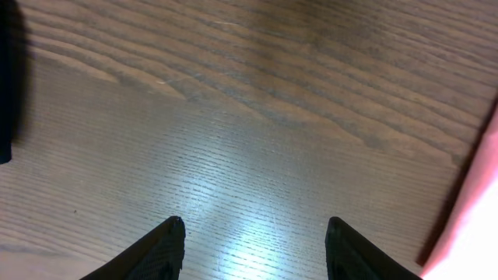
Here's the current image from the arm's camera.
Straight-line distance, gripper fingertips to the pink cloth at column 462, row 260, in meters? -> It measures 0.252 m.
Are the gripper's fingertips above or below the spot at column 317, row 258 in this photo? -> In the photo, the gripper's fingertips are above the spot at column 317, row 258.
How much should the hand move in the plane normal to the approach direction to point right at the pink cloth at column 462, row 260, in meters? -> Go 0.197 m to the right and 0.130 m down.
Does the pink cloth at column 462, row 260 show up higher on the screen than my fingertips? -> No.
